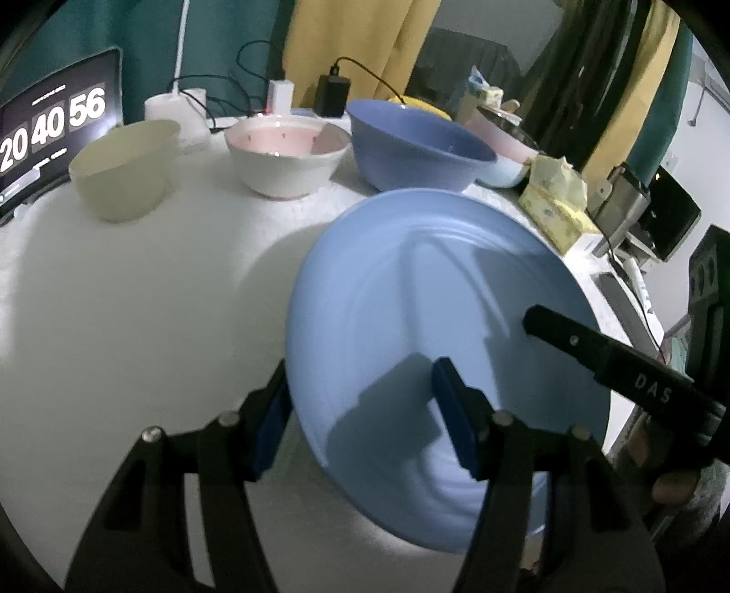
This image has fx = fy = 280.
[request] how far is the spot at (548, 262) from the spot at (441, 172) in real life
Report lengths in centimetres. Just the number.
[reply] 11.7
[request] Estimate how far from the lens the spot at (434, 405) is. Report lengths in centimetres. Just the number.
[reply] 11.7
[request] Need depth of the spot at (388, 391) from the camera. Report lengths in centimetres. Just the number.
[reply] 11.4
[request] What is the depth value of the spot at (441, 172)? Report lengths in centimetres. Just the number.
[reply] 21.9
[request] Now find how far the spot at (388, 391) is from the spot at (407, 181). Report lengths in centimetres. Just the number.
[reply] 19.4
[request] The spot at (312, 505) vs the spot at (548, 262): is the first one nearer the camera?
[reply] yes
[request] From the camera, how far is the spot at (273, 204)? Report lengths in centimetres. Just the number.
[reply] 24.0
